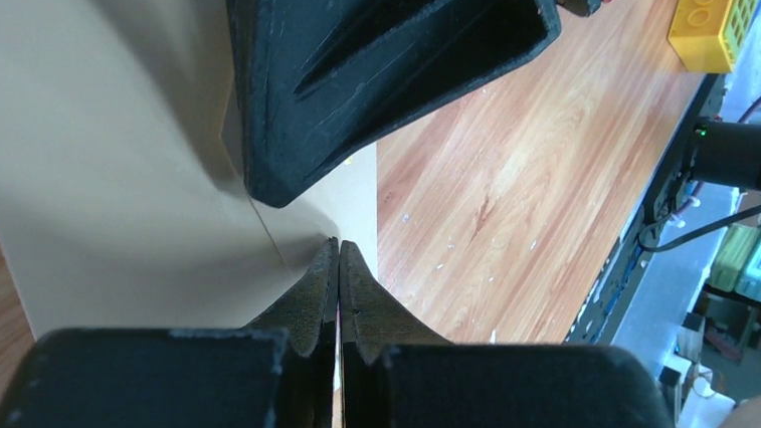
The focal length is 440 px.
| lateral correction for the yellow studded block at column 718, row 2 | right |
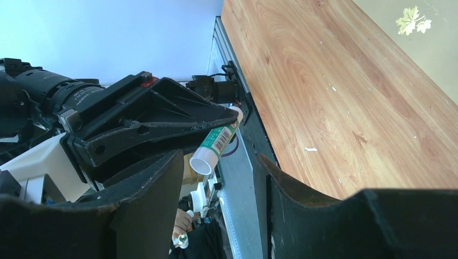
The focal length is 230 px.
| lateral correction for the glue stick at column 204, row 159 | left |
